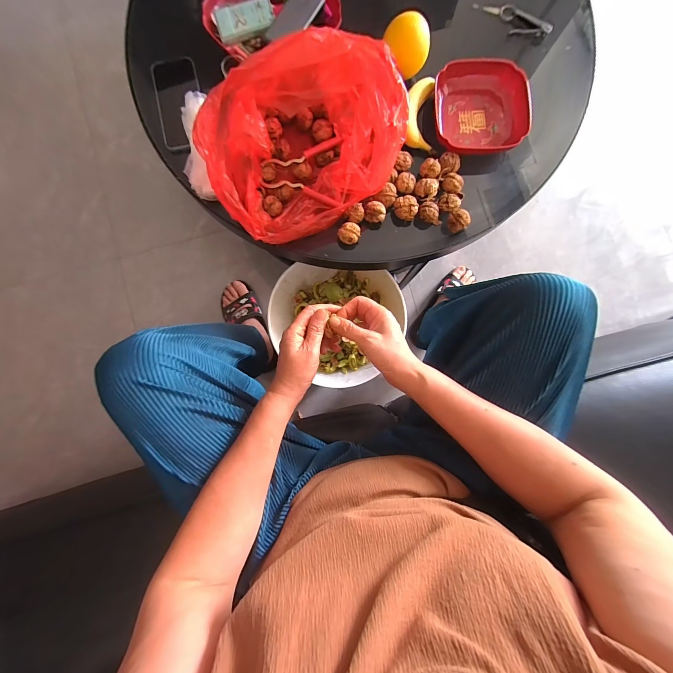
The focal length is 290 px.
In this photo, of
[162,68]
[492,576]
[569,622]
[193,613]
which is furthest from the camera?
[162,68]

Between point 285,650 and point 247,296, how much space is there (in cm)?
75.3

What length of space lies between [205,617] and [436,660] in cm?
19.9

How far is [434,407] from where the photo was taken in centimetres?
36.0

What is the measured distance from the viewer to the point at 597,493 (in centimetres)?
28.2

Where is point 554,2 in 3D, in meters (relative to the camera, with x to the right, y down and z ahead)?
(0.386, -0.593, 0.523)

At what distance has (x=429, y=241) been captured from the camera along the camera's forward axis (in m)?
0.547

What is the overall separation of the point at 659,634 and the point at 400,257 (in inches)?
20.25

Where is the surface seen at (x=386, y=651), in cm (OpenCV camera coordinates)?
(3.1, 19.9, 18.6)

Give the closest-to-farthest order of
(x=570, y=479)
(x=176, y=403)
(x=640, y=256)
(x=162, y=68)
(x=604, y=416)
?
(x=570, y=479)
(x=176, y=403)
(x=604, y=416)
(x=162, y=68)
(x=640, y=256)

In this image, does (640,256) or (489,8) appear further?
(640,256)

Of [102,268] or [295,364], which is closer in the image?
[295,364]

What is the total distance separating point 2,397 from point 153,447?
0.931 metres

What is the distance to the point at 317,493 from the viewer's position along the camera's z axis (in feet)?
1.180

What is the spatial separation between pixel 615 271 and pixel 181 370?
115.5cm

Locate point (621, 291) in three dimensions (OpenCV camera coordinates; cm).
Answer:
(84.0, -13.4, 86.9)

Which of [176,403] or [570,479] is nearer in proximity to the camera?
[570,479]

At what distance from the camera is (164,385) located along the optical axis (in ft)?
1.132

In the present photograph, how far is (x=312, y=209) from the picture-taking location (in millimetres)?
483

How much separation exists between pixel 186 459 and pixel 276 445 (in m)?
0.108

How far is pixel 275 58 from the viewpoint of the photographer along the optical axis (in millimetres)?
391

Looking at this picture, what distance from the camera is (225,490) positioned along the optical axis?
32.4 cm

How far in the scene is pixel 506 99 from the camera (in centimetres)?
52.0
